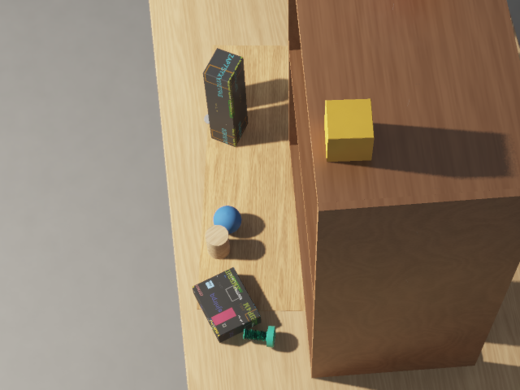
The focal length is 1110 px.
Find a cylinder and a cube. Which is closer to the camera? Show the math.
Cylinder: at (218, 241), depth ≈ 162.8 cm
Cube: at (348, 130), depth ≈ 110.5 cm
Compare the depths: 110.5 < 162.8
Answer: cube
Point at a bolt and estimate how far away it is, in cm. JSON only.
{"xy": [262, 335], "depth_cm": 158.8}
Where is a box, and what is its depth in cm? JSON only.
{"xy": [226, 97], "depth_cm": 163.3}
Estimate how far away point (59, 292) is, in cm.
244.1
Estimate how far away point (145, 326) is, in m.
2.398
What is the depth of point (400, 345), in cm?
148.3
